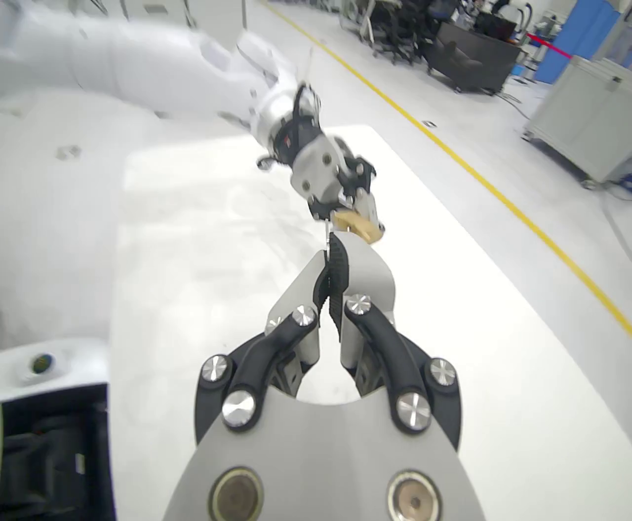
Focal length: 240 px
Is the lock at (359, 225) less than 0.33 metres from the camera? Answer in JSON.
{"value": true}
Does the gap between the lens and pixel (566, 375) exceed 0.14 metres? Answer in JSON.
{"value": true}
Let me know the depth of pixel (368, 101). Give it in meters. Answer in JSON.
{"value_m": 2.459}
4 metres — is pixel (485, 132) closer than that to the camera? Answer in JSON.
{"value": true}
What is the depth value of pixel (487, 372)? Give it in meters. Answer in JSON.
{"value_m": 0.301}
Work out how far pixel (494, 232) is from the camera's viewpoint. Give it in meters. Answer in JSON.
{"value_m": 1.472}
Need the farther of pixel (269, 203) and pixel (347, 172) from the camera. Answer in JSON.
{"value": "pixel (269, 203)"}
